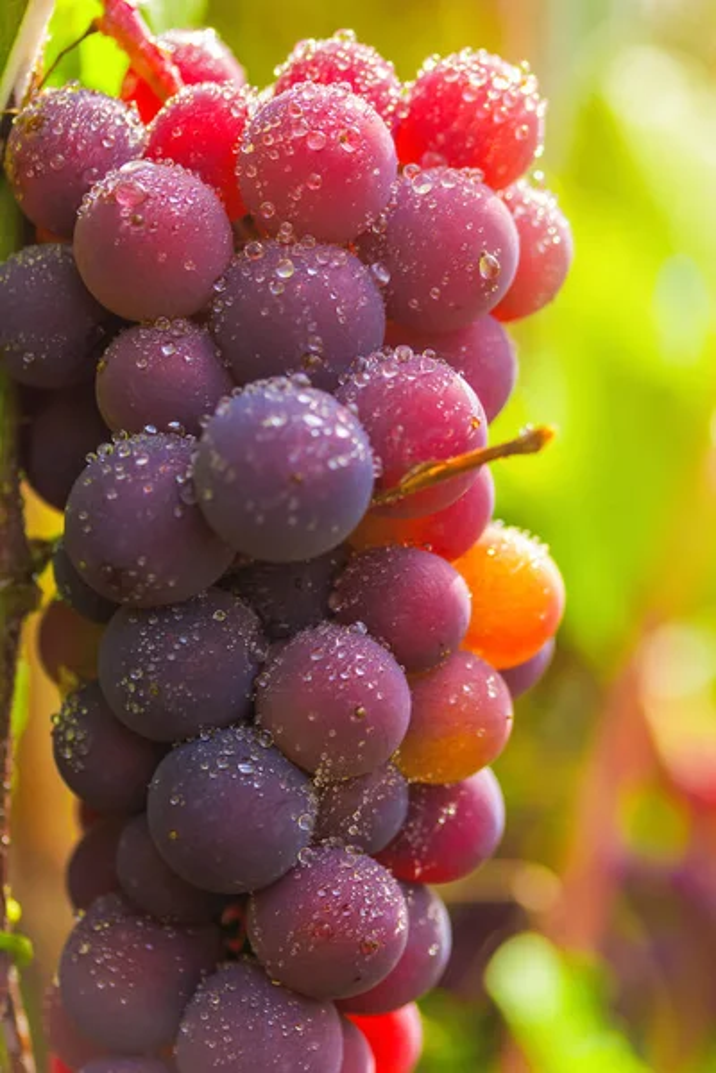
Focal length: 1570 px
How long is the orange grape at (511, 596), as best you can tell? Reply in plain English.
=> In real life, the orange grape at (511, 596) is about 0.015m long.
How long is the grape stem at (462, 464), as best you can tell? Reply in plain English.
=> In real life, the grape stem at (462, 464) is about 0.017m long.
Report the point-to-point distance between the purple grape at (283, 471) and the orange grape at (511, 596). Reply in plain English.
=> The segment joining the purple grape at (283, 471) and the orange grape at (511, 596) has a length of 0.045m.
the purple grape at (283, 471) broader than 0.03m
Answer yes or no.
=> no
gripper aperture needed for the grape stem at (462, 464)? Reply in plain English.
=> Side to side, the width of the grape stem at (462, 464) is about 0.002m.
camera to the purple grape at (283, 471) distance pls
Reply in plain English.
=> The z-distance from the camera to the purple grape at (283, 471) is 0.132m.
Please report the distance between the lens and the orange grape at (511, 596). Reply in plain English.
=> The z-distance from the camera to the orange grape at (511, 596) is 0.169m.
